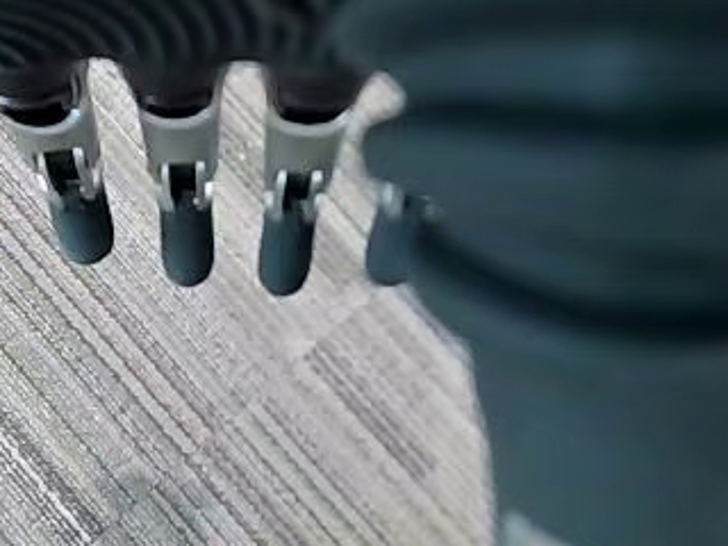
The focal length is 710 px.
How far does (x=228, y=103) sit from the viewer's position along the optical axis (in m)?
0.582

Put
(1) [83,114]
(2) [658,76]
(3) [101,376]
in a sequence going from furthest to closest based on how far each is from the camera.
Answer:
(3) [101,376] → (1) [83,114] → (2) [658,76]

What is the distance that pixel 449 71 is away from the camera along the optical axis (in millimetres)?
56

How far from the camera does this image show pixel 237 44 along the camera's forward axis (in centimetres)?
7.6

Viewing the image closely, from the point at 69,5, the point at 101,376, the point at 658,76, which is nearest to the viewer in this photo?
the point at 658,76

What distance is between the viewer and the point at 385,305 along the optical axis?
55.4 centimetres

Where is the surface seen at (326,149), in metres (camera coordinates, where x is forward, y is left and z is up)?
(0.149, 0.008, 0.025)

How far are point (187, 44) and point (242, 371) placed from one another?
17.20 inches

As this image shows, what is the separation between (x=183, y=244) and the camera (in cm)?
21.9

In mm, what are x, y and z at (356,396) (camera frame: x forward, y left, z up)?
(517, 6, -92)

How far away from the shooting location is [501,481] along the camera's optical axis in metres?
0.068

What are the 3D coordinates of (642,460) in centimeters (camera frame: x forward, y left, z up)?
(6.4, -2.5, -1.7)

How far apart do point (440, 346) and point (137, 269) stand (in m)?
0.236

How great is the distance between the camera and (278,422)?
492 mm

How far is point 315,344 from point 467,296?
0.463m

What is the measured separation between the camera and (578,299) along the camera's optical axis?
59mm

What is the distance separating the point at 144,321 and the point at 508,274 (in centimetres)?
46.0

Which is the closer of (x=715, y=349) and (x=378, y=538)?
(x=715, y=349)

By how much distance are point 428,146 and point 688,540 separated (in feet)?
0.136

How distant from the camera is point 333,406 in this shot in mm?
509

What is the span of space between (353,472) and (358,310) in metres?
0.124

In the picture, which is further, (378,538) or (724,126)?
(378,538)

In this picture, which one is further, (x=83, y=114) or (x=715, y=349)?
(x=83, y=114)
